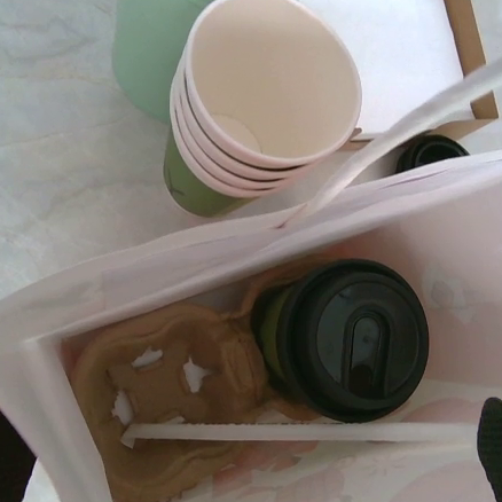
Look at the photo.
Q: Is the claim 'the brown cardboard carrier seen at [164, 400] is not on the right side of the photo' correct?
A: yes
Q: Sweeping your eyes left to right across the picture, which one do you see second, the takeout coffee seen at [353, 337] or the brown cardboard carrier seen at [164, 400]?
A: the takeout coffee
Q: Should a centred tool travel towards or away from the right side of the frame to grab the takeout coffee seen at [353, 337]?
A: towards
